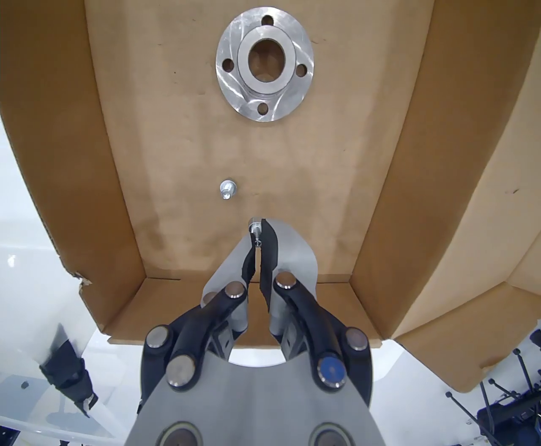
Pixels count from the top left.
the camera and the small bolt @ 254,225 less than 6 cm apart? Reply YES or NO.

NO

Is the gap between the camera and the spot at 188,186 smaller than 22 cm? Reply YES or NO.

YES

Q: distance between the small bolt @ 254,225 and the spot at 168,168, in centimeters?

8.1 cm

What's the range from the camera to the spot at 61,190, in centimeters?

10.4 cm

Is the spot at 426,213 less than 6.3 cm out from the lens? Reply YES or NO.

NO

